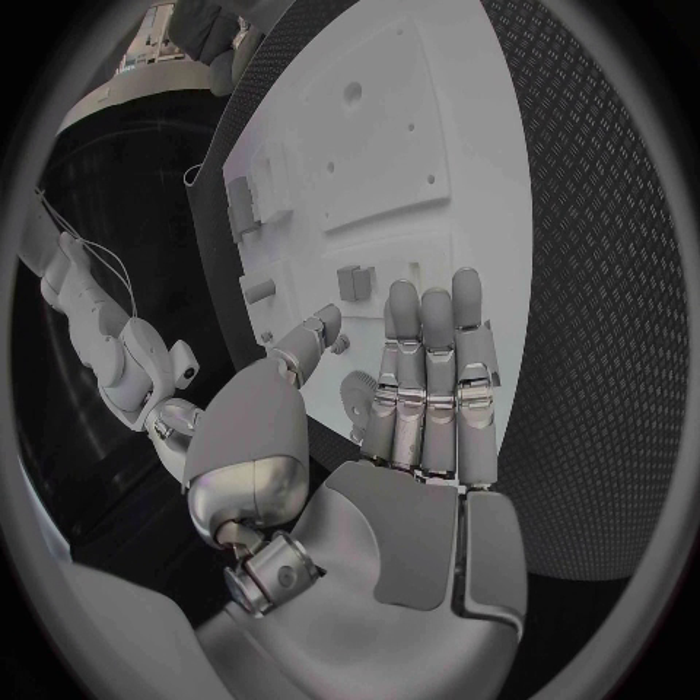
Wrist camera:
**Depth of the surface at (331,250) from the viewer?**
about 17 cm

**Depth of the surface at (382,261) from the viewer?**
about 14 cm

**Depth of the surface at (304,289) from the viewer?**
about 22 cm

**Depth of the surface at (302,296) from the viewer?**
about 22 cm

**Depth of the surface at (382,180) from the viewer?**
about 12 cm

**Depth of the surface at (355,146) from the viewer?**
about 12 cm

